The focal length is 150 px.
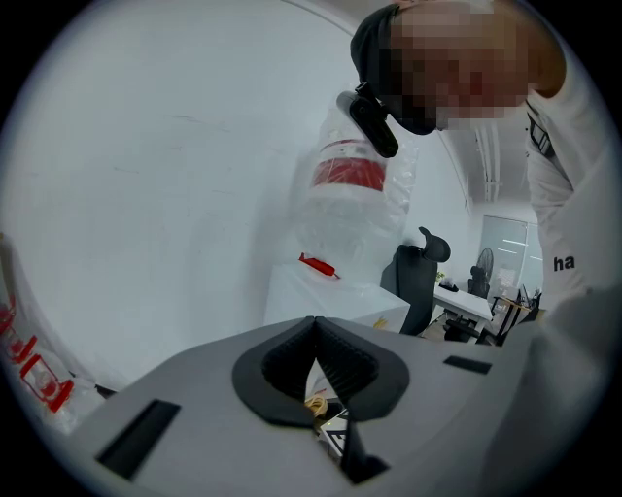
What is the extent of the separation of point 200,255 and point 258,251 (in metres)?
0.148

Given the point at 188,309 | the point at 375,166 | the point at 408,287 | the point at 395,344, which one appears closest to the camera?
the point at 395,344

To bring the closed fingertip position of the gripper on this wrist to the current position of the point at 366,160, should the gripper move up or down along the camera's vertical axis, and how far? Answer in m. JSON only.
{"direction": "up", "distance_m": 0.206}

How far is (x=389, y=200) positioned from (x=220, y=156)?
39.4cm

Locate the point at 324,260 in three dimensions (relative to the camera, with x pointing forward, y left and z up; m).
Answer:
(0.276, -0.024, -0.027)

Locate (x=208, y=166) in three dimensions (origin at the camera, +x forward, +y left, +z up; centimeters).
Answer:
(28.7, 25.0, 19.4)

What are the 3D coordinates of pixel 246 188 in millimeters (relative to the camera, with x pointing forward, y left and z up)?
(338, 164, 145)

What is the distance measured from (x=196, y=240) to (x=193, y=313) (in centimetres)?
20.3

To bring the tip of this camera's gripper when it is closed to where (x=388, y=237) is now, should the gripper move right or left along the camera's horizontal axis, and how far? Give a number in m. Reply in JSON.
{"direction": "right", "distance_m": 0.136}

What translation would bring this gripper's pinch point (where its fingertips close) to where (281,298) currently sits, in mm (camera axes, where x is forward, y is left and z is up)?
(219, 78, -69)

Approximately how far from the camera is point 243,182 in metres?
0.332

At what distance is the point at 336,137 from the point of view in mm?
254

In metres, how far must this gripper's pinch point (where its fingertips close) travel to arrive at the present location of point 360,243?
0.174

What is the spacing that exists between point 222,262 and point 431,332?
2684 mm

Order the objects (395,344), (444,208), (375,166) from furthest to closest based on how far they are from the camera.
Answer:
(444,208), (375,166), (395,344)

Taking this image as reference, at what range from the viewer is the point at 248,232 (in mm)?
359

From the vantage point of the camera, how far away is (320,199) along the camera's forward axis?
0.891 feet

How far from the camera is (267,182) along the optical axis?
0.359 metres

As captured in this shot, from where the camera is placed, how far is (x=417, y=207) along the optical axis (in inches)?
29.84

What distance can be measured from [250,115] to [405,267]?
33.52 inches

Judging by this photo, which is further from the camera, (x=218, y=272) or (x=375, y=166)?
(x=218, y=272)

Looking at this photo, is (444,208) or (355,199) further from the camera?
(444,208)

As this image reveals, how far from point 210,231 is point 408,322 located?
0.940 metres

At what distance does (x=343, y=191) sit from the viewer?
24.7 cm

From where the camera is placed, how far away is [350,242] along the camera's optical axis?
0.255 meters

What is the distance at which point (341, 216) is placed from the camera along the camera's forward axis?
251mm
